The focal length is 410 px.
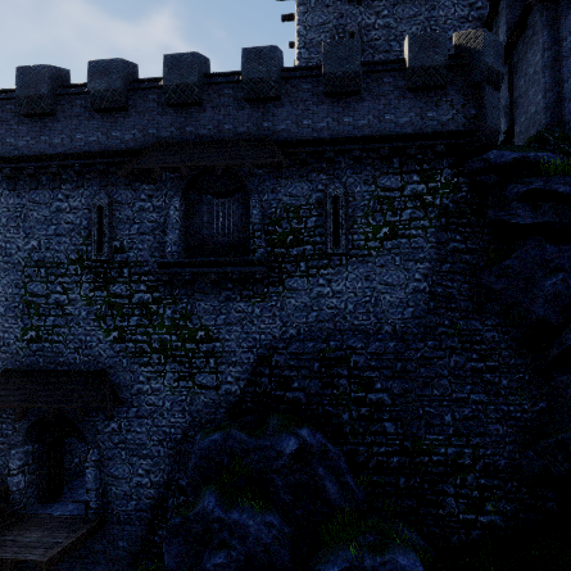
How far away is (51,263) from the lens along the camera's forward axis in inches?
691

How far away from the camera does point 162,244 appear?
16.7m

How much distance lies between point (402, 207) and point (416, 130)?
2720 millimetres

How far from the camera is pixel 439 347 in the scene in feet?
45.4

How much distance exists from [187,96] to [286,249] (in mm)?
6778

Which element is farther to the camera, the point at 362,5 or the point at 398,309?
the point at 362,5

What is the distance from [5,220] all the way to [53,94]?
538cm

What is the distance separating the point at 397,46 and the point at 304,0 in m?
5.56

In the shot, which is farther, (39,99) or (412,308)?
(39,99)

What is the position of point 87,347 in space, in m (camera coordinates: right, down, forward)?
(-7.65, 2.48, 16.91)

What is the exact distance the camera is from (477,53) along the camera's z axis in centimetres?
1409

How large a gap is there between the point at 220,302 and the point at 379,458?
808 centimetres

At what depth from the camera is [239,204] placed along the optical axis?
54.3 ft

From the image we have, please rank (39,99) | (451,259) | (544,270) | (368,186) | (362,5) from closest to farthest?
(544,270) → (451,259) → (368,186) → (39,99) → (362,5)

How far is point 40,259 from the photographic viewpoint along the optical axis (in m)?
17.7

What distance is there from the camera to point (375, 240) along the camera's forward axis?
1496 cm

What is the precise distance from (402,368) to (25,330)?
1493cm

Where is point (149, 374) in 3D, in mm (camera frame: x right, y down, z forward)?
(-5147, 3462, 16288)

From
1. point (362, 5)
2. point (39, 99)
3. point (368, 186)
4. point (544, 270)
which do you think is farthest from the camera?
point (362, 5)

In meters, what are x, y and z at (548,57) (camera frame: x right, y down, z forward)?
(9.41, -8.11, 14.16)

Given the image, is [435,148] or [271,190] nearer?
[435,148]

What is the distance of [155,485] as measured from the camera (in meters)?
15.8

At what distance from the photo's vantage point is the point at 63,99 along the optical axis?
57.8 feet
